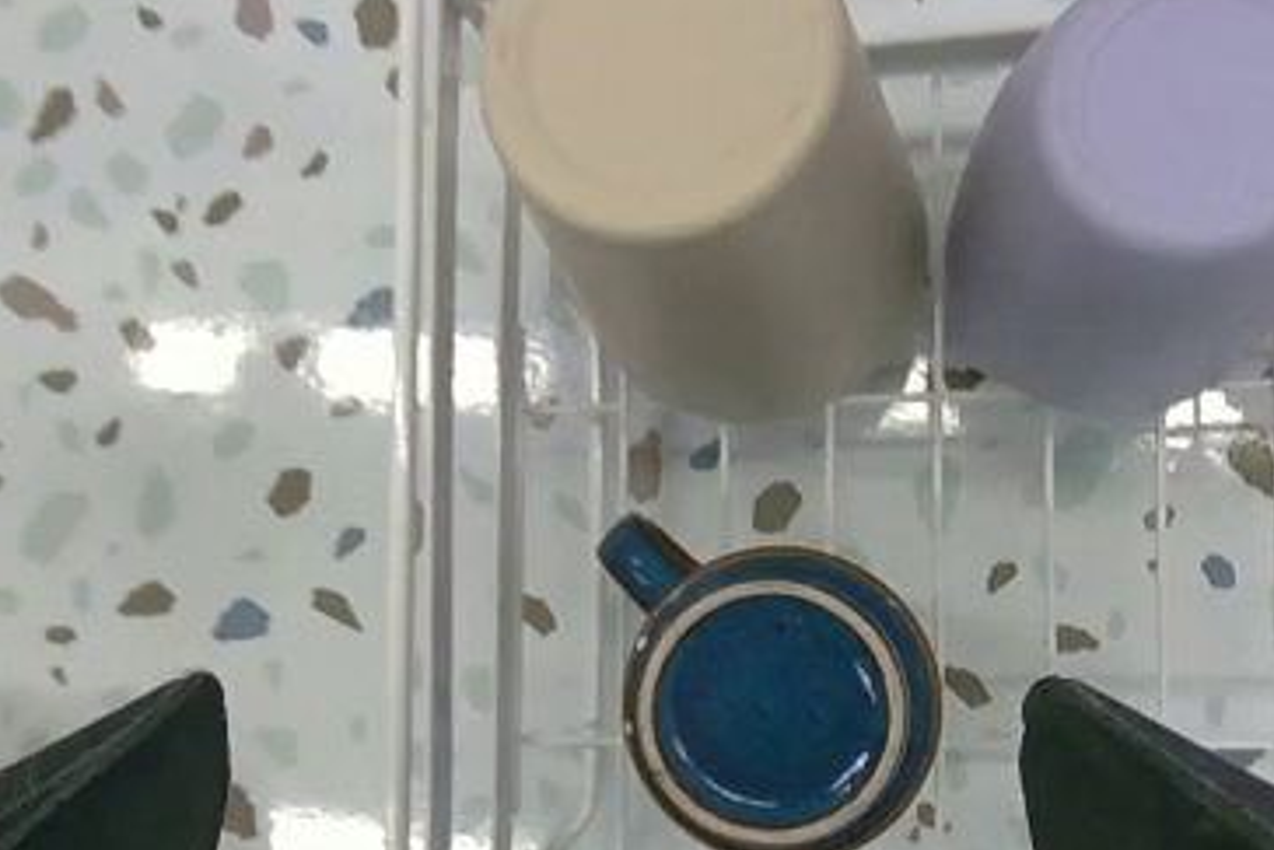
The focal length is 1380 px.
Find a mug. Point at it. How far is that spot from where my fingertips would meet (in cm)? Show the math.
Where the fingertips would meet: pixel (620, 715), depth ≈ 14.9 cm
Mug: pixel (782, 704), depth ≈ 26.0 cm
Forward = object depth − fingertip depth = 26.0 − 14.9 = 11.1 cm
Right of the fingertips ≈ 2.9 cm
Down from the fingertips ≈ 1.1 cm
Total distance = √(forward² + right² + down²) = √(11.1² + 2.9² + 1.1²) = 11.5 cm
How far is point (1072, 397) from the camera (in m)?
0.31
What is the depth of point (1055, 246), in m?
0.24
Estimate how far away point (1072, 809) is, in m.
0.13
